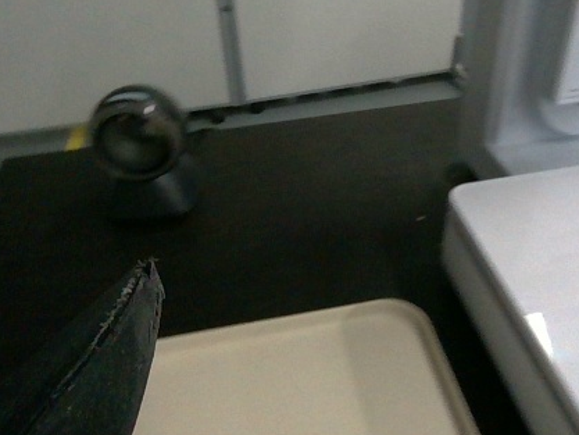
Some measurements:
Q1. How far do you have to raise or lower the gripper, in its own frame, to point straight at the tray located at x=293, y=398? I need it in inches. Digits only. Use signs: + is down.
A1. 11.3

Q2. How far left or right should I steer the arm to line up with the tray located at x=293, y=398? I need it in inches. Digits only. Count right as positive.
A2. -1.5

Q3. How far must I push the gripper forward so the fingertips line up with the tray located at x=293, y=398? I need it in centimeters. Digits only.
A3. 18.1

